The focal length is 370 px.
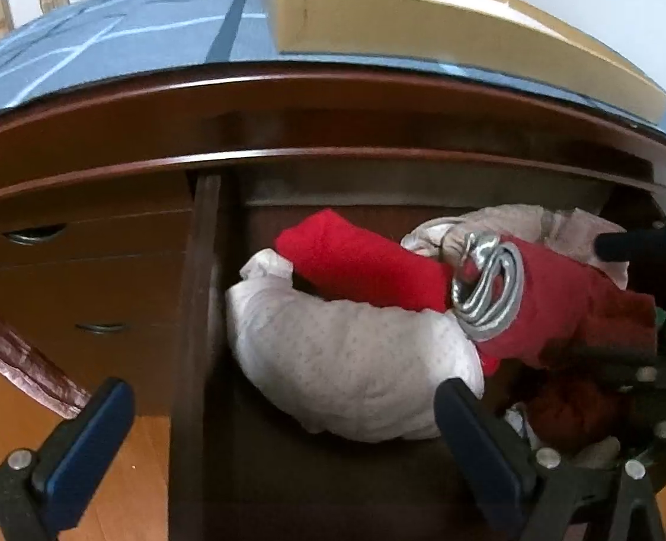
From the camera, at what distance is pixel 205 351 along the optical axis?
0.435ft

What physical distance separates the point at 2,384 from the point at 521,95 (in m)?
1.18

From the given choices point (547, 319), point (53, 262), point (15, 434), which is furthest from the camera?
point (15, 434)

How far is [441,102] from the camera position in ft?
0.56

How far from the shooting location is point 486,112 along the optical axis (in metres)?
0.18

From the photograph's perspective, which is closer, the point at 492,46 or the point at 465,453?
the point at 465,453

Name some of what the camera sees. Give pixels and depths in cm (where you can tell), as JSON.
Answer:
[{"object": "white dotted garment", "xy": [353, 365]}, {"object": "open drawer", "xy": [190, 377], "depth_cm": 12.4}]

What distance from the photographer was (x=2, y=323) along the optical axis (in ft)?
1.25

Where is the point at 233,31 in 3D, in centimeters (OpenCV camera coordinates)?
(-5.3, -14.0, 17.1)

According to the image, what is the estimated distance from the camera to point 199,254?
0.16m

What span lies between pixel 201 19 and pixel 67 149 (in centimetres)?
12.8

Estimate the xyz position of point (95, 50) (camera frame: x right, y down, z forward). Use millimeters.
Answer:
(-146, -146, 164)

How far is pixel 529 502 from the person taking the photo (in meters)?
0.06

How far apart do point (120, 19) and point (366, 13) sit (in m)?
0.24

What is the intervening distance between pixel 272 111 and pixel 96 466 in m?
0.17

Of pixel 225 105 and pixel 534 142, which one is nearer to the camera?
pixel 225 105

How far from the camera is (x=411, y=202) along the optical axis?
272 mm

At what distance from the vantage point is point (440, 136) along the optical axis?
0.20m
